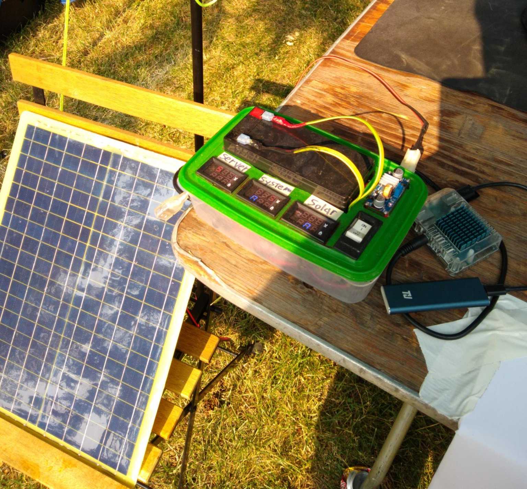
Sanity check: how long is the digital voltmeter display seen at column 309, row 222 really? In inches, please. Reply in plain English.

From one end to the other, the digital voltmeter display seen at column 309, row 222 is roughly 1.9 in.

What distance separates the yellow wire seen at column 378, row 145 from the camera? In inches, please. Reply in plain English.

Relative to the camera, the yellow wire seen at column 378, row 145 sits at a depth of 28.1 in.

